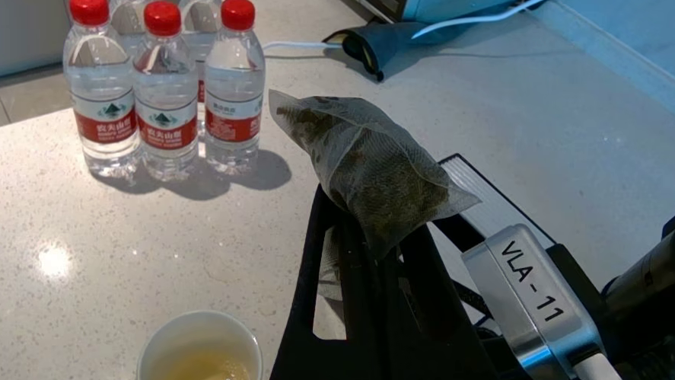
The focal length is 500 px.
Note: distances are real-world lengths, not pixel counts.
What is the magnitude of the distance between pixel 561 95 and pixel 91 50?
69.7cm

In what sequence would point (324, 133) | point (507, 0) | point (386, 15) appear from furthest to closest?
1. point (507, 0)
2. point (386, 15)
3. point (324, 133)

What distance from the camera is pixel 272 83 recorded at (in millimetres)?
709

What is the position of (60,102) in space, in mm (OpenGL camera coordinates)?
(-911, 288, -1610)

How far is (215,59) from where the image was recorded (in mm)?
481

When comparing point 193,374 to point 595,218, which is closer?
point 193,374

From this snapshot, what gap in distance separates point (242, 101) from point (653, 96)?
728 millimetres

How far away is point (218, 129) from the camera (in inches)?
21.02

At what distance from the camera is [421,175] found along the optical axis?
0.116 m

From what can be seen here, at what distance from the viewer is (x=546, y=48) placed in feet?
2.975

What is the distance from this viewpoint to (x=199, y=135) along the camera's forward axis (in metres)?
0.609

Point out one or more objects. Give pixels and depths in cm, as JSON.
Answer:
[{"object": "grey-green tea bag", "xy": [373, 161], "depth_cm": 11.9}]

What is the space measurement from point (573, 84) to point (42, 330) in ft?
2.743

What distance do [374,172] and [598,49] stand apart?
94.2 centimetres

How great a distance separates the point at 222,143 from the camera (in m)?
0.547

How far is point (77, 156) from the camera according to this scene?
0.566 m

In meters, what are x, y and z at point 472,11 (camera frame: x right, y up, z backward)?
(0.233, 0.308, -0.880)

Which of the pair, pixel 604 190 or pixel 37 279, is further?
pixel 604 190
